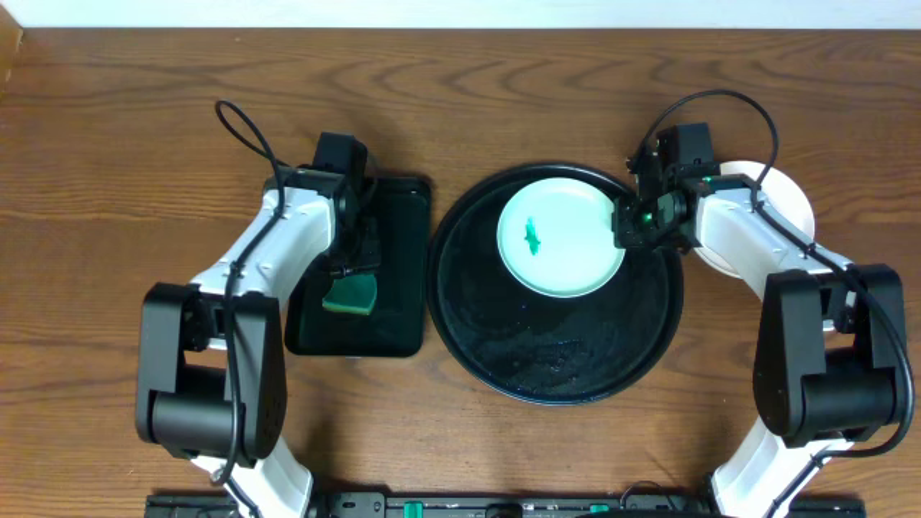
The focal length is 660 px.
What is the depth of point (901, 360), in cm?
48.1
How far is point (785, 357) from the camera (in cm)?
48.3
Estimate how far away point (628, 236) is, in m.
0.848
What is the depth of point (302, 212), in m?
0.597
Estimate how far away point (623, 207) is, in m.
0.849
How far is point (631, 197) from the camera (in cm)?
85.3
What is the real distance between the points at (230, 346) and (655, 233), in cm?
54.8
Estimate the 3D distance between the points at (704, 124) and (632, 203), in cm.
14.6
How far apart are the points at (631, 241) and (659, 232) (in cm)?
4.8
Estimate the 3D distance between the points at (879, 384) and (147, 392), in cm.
53.1
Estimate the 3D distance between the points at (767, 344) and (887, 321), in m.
0.082
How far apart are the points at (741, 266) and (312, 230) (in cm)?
39.2
